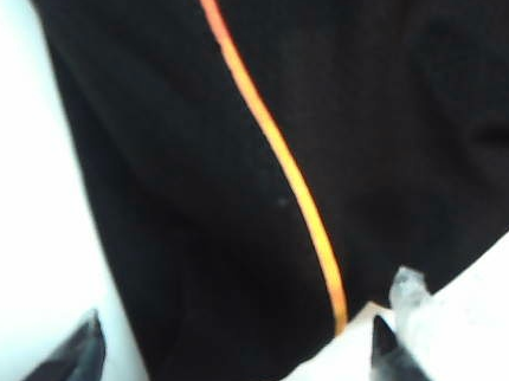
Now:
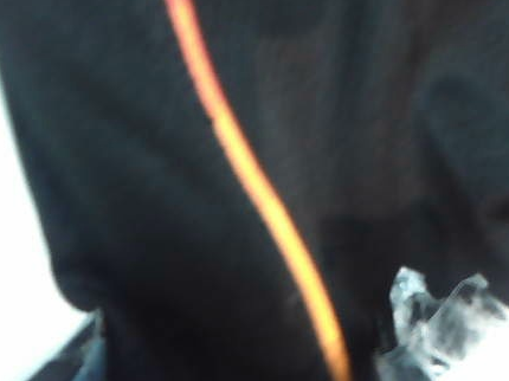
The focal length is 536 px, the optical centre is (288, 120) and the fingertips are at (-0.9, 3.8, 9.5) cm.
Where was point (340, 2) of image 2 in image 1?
out of view
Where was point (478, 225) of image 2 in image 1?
[463, 149]
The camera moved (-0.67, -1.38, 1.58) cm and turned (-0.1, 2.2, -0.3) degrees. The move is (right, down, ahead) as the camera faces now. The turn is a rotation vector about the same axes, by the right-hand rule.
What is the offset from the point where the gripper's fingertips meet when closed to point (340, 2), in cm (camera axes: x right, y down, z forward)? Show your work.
Same point in image 1: out of view, so can't triangulate
Estimated depth ≈ 11.1 cm
Right of the camera = (x - centre x) · depth / focal length = (340 - 288) · 11.1 / 536 = 1.1 cm
Down from the camera = (y - centre y) · depth / focal length = (2 - 120) · 11.1 / 536 = -2.4 cm
Offset = (right, down, depth) - fingertips = (1.1, -2.4, 11.1) - (-0.9, 3.8, 9.5) = (2.0, -6.2, 1.6) cm
Between the fingers? no
